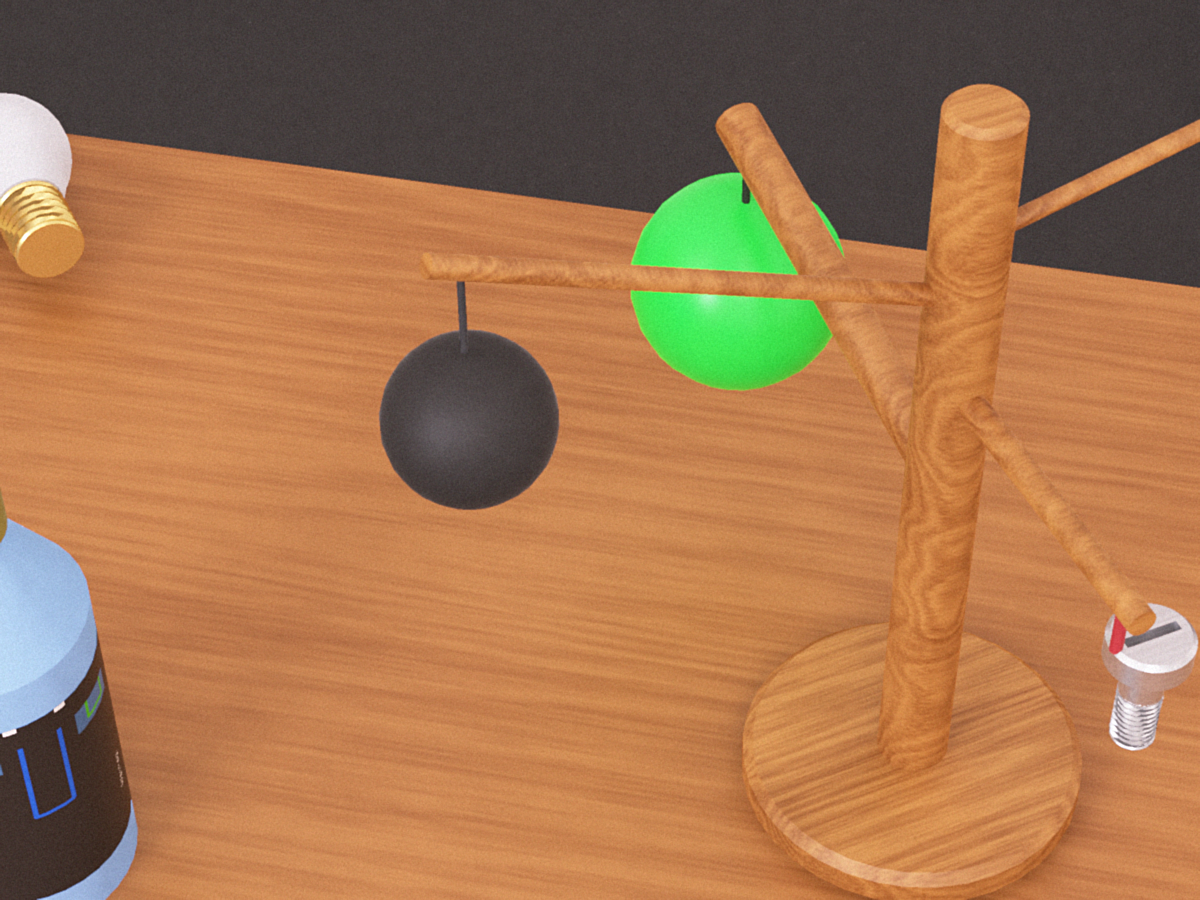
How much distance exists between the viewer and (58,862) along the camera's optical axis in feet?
2.58

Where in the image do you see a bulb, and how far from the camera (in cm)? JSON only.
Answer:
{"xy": [36, 189], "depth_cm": 98.5}

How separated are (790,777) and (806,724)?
0.069ft

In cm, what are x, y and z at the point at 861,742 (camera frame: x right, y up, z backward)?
(7.9, -8.8, -83.3)

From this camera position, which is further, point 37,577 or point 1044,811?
point 1044,811

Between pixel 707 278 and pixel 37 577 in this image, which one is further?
pixel 37 577

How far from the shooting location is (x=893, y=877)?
80.0 centimetres

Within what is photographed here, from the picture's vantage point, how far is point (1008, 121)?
65.8cm

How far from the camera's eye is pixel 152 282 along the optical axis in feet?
3.29

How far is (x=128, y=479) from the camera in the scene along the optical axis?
93.2 cm

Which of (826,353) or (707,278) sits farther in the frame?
(826,353)

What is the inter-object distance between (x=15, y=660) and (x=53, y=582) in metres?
0.02

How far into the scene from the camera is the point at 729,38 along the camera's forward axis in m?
2.22

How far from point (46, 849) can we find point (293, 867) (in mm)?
77

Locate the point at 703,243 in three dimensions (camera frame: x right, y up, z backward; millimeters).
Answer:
(31, 61, -824)

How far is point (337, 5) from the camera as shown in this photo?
2256 millimetres

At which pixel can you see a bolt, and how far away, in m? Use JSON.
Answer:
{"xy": [1147, 674], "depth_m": 0.679}

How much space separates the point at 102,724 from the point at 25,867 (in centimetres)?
4.8

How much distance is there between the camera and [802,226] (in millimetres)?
788
